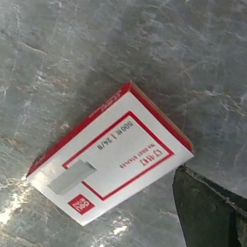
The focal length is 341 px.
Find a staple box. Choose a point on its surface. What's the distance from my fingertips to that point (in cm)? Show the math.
Where the fingertips would meet: at (75, 175), depth ≈ 14.9 cm
Staple box: at (109, 152), depth ≈ 14.6 cm
Ahead = object depth − fingertip depth = 14.6 − 14.9 = -0.3 cm
Right of the fingertips ≈ 1.5 cm
Down from the fingertips ≈ -1.0 cm
Distance = √(ahead² + right² + down²) = √((-0.3)² + 1.5² + (-1.0)²) = 1.8 cm
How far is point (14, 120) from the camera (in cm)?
16.1
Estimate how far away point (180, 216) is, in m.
0.14
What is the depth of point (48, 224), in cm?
19.3
